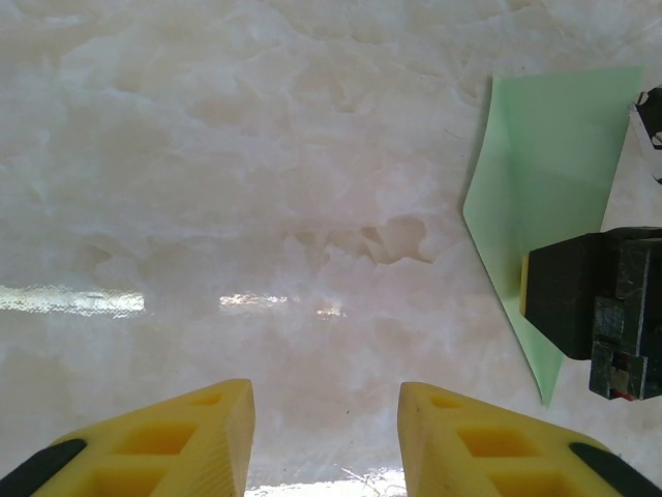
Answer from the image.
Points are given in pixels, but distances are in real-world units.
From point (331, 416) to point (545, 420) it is 13.9 cm.
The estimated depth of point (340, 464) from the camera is 20.3 cm.
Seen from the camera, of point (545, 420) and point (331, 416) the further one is point (545, 420).
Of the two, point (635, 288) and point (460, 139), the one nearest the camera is point (635, 288).
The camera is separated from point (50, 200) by 17.4 cm.
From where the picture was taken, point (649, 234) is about 15.2 cm away.
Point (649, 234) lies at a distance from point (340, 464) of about 16.8 cm.
